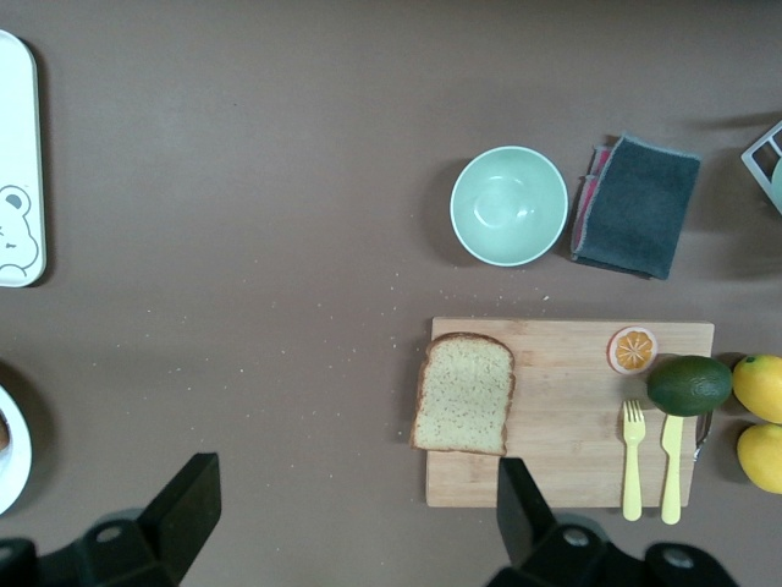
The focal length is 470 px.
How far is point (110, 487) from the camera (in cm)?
58.6
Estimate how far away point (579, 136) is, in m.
0.518
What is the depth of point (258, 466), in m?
0.583
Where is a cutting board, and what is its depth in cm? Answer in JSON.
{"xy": [566, 412], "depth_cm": 56.1}
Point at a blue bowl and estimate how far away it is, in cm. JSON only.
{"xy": [508, 198], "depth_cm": 51.4}
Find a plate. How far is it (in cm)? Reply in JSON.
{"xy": [17, 427], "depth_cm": 53.4}
